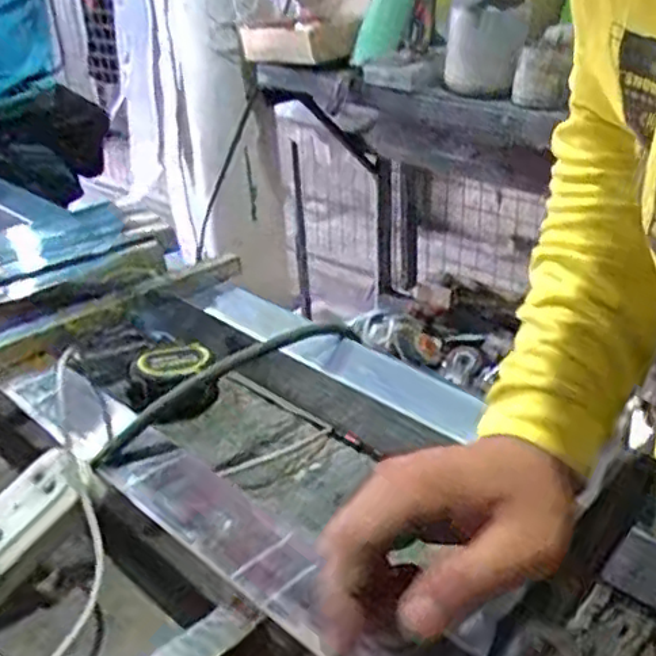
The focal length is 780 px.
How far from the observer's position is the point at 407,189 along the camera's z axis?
223.6cm

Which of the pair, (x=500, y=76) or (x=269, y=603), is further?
(x=500, y=76)

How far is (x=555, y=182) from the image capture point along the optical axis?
17.79 inches

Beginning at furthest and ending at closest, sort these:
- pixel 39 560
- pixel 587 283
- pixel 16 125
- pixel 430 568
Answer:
pixel 16 125 → pixel 39 560 → pixel 587 283 → pixel 430 568

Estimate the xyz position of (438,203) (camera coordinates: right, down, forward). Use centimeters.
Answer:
(29.7, -33.3, 207.8)

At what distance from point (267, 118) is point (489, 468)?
1642 mm

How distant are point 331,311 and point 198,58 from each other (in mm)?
901

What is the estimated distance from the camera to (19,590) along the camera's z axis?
0.457m

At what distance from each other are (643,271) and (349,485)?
0.260 m

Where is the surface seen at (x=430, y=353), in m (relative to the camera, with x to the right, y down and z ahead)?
(0.237, 0.057, 1.787)

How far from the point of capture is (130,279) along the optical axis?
715mm

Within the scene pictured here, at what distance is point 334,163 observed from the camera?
224.7cm

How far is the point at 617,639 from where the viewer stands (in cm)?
42.5

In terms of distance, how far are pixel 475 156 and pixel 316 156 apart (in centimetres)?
56.7

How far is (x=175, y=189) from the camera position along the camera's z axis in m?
2.142

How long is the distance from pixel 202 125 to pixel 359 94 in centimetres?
41.3

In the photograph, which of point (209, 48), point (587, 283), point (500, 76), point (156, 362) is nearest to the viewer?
point (587, 283)

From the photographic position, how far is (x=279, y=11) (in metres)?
1.740

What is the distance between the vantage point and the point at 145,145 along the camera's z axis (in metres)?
2.660

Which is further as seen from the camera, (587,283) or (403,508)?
(587,283)

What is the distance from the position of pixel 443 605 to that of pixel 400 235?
1.985 metres

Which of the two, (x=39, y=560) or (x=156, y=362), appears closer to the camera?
(x=39, y=560)

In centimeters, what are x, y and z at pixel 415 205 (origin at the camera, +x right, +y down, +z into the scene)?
(25.6, -35.7, 225.9)
